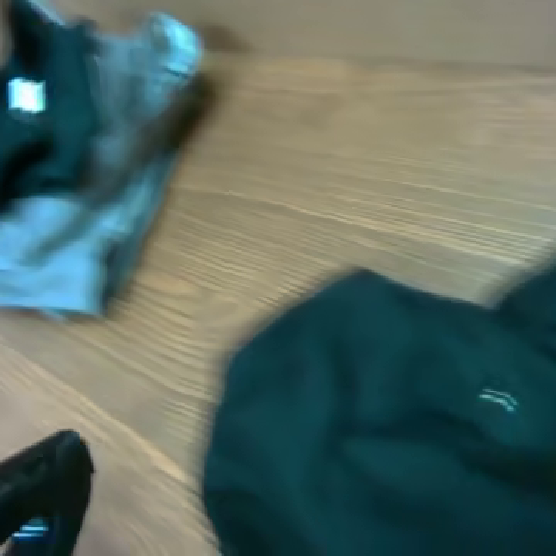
The side-to-side move that centers the gripper on the black garment @ column 6, row 155 is 25.9cm to the left.
The black garment @ column 6, row 155 lies ahead of the gripper tips, along the gripper axis, by 33.4cm.
